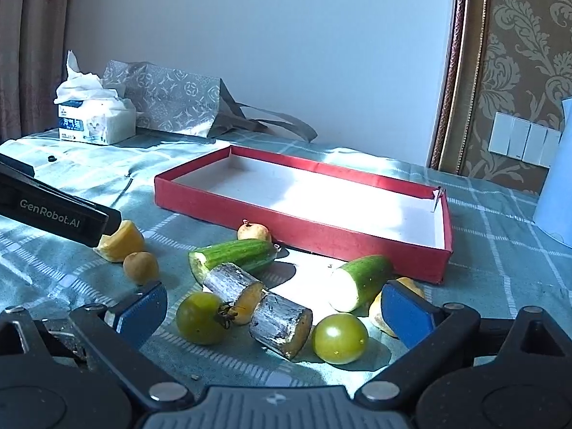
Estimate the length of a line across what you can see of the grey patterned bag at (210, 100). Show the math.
Physical size ≈ 11.2 cm
Edges: (203, 137), (216, 78)
Apparent size = sqrt((216 - 203)^2 + (137 - 78)^2) = 60 px
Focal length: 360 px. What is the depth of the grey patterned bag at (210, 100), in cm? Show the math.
Distance from the camera = focal length * physical size / apparent size = 360 * 11.2 / 60 = 67.2 cm
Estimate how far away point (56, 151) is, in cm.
52.9
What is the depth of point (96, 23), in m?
1.035
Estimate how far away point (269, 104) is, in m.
0.917
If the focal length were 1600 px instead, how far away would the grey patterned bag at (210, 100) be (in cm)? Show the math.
Distance from the camera = focal length * physical size / apparent size = 1600 * 11.2 / 60 = 298.7 cm
